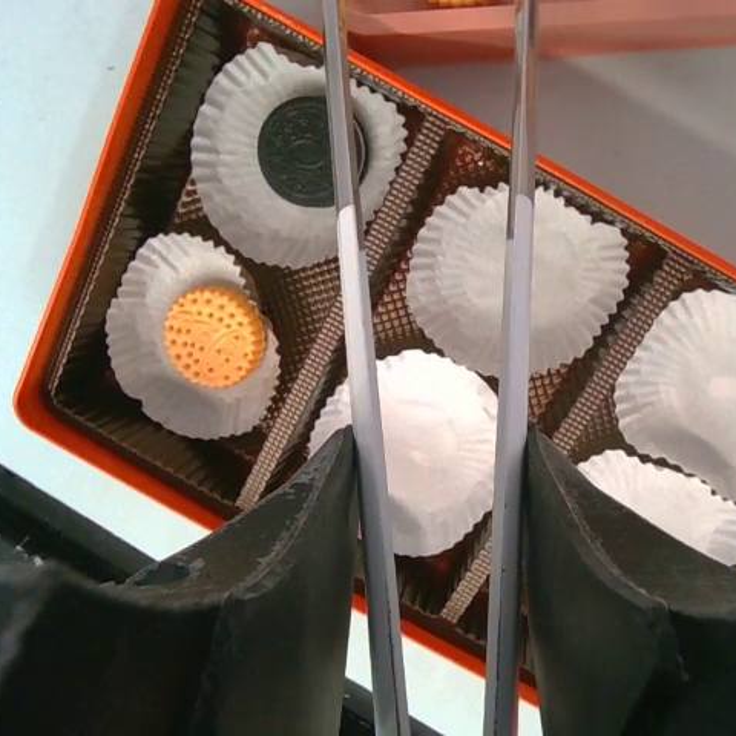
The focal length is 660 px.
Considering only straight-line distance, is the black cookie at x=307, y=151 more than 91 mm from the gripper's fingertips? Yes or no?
Yes.
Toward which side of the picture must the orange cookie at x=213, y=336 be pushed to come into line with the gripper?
Right.
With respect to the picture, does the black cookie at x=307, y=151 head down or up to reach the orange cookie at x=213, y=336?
Down.
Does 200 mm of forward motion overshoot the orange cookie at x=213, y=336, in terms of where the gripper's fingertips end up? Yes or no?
Yes.
